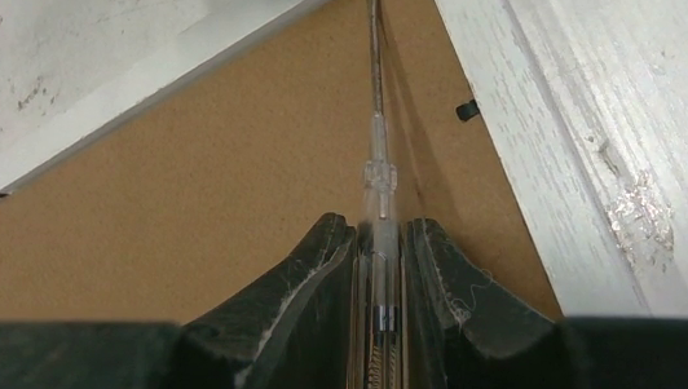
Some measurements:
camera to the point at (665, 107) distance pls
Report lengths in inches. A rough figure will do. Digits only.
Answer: 6
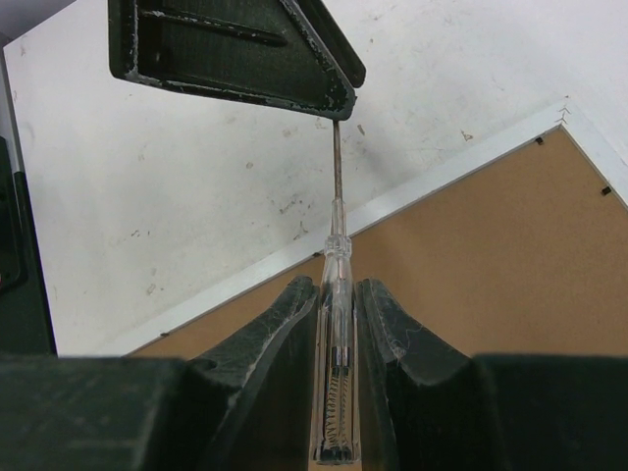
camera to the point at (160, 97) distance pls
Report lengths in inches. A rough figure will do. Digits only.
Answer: 18
